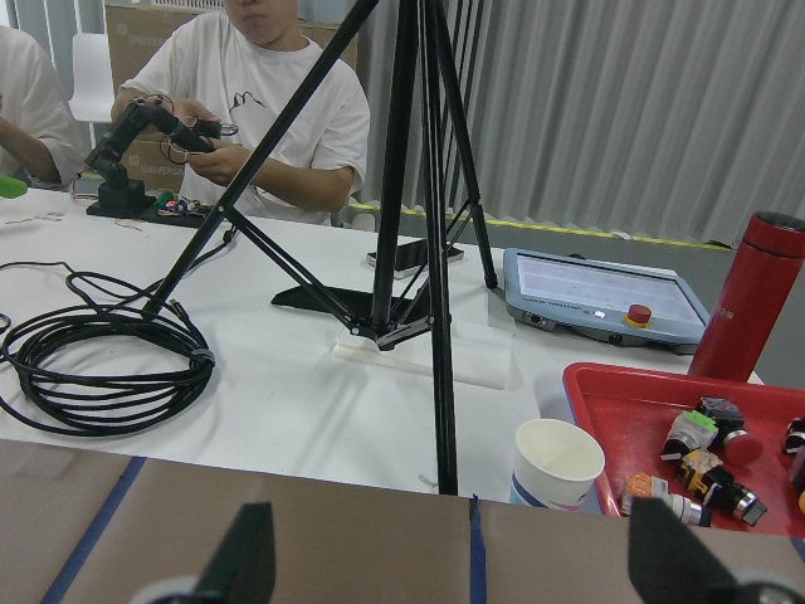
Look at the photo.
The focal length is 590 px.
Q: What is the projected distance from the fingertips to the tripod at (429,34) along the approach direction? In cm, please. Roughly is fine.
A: 36
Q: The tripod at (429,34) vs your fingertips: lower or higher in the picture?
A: higher
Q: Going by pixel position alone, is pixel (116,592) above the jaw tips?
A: no
